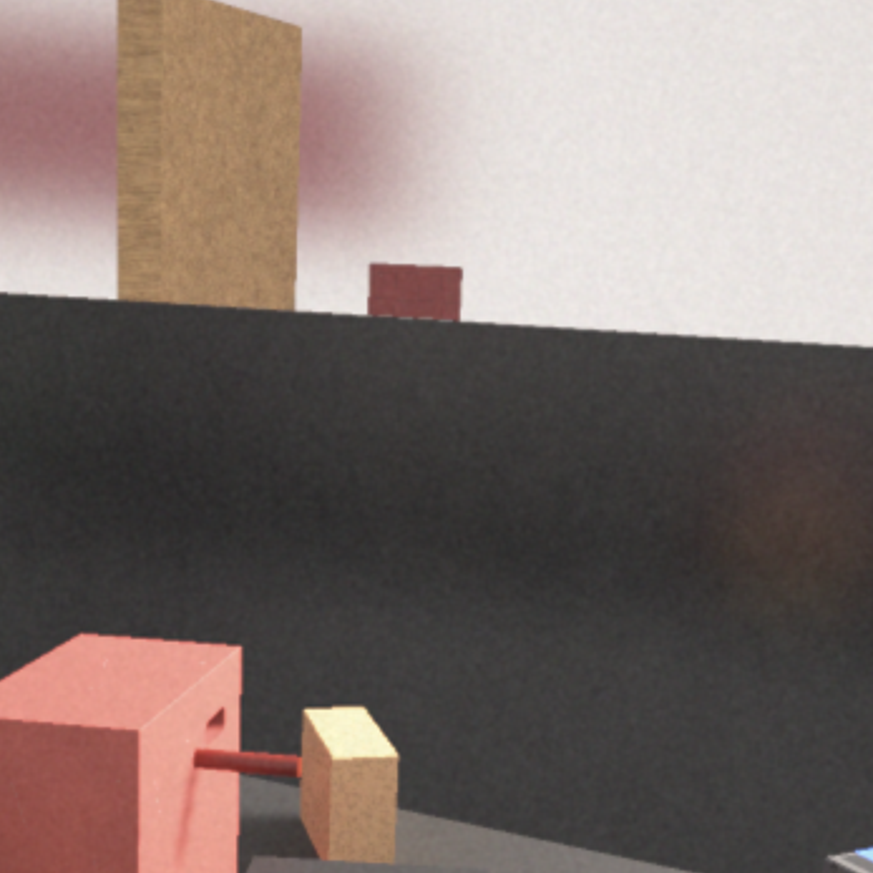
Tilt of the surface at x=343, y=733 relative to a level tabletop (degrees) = 0
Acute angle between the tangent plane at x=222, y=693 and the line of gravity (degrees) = 0
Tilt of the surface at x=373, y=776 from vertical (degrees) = 0
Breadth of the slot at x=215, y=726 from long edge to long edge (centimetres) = 1
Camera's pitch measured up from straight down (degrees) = 84
